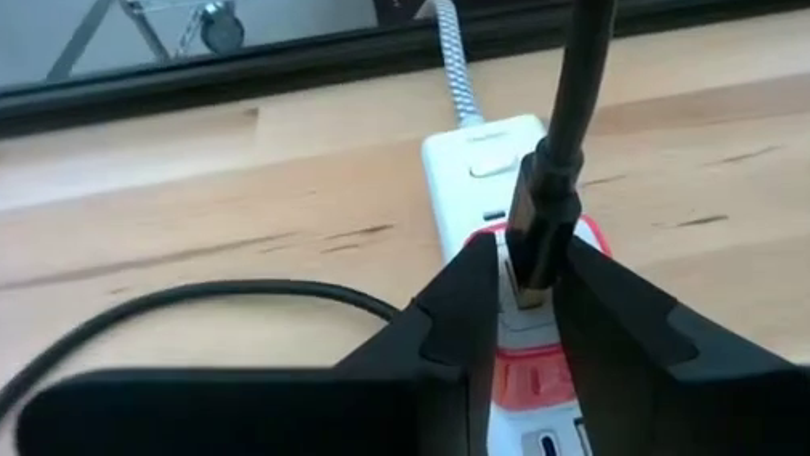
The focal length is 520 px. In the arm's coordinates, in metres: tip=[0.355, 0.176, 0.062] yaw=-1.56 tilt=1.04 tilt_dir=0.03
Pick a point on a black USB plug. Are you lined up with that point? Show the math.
Black USB plug: at (538, 222)
Going straight down, the gripper lands at: (522, 262)
Offset right in the picture ≈ 0.002 m
Offset up in the picture ≈ -0.004 m
Picture right, in the arm's axes = (cos(yaw), sin(yaw)) = (cos(-1.56), sin(-1.56)) = (0.011, -1.000)
Picture up, in the arm's axes = (-sin(yaw), cos(yaw)) = (1.000, 0.011)
Move = offset right × picture right + offset up × picture up = 0.002 × (0.011, -1.000) + (-0.004) × (1.000, 0.011) = (-0.004, -0.002) m
Goal = tip + move = (0.355, 0.176) + (-0.004, -0.002) = (0.351, 0.174) m
Length of the move = √((-0.004)² + (-0.002)²) = 0.004 m
Lined up (within 0.02 m)? 0.004 < 0.02, so yes
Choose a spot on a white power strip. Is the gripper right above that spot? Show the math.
White power strip: at (494, 175)
Going straight down, the gripper lands at: (522, 262)
Offset right in the picture ≈ -0.004 m
Offset up in the picture ≈ 0.047 m
Picture right, in the arm's axes = (cos(yaw), sin(yaw)) = (cos(-1.56), sin(-1.56)) = (0.011, -1.000)
Picture up, in the arm's axes = (-sin(yaw), cos(yaw)) = (1.000, 0.011)
Move = offset right × picture right + offset up × picture up = -0.004 × (0.011, -1.000) + 0.047 × (1.000, 0.011) = (0.047, 0.005) m
Goal = tip + move = (0.355, 0.176) + (0.047, 0.005) = (0.402, 0.181) m
Length of the move = √(0.047² + 0.005²) = 0.047 m
Lined up (within 0.02 m)? 0.047 ≥ 0.02, so no
